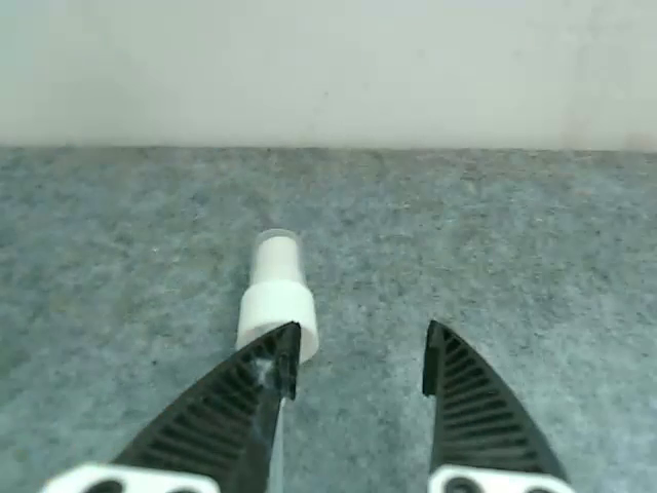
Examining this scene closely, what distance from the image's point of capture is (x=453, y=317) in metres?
0.159

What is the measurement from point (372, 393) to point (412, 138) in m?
0.139

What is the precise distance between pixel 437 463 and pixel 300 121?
0.175m

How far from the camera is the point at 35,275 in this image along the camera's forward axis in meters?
0.159

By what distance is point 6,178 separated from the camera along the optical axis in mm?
192

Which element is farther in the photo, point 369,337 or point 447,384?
point 369,337

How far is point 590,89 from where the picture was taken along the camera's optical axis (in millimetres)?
225

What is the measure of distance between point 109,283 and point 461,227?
134mm

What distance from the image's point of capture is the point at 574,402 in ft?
0.464

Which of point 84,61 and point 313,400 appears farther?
point 84,61

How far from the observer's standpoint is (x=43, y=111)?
203 millimetres

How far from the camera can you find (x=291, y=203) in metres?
0.192

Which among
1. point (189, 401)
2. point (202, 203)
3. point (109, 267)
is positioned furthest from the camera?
point (202, 203)

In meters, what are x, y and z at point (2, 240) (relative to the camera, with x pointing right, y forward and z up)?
(-0.123, 0.169, 0.002)

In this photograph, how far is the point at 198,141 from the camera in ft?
0.727

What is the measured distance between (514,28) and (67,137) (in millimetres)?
206

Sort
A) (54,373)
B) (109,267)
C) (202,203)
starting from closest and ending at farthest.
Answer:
1. (54,373)
2. (109,267)
3. (202,203)

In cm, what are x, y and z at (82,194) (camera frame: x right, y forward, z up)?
(-10.4, 18.8, 2.1)

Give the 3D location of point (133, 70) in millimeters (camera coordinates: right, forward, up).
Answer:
(-86, 195, 74)

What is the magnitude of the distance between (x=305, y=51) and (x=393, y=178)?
6.6cm

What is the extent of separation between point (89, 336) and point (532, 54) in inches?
8.32

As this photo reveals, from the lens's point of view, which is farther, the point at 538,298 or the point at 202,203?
the point at 202,203

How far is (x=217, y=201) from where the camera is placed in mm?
190
